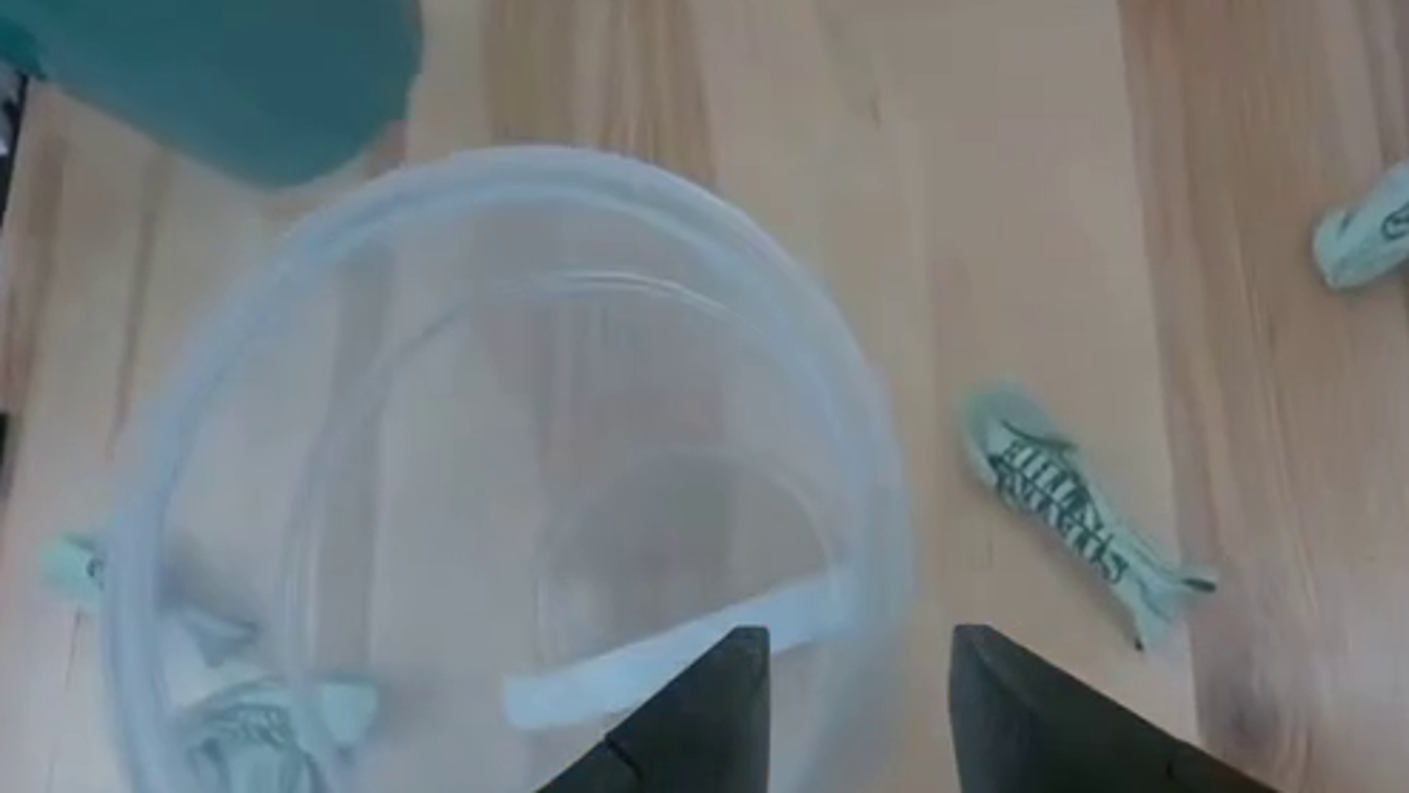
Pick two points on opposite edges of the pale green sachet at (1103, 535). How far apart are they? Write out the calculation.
Actual size ≈ 5.7 cm
Edge pixels: (973, 398), (1179, 615)
Size in the image = √((1179 - 973)² + (615 - 398)²) = 299 px
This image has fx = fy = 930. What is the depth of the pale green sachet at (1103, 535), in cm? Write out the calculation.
Depth = focal length · actual size / size in the image = 930 · 5.7 / 299 = 17.7 cm
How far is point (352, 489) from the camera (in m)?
0.224
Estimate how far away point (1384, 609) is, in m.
0.161
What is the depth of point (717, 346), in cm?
20.6
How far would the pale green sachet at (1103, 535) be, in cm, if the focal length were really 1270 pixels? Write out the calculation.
Depth = focal length · actual size / size in the image = 1270 · 5.7 / 299 = 24.2 cm
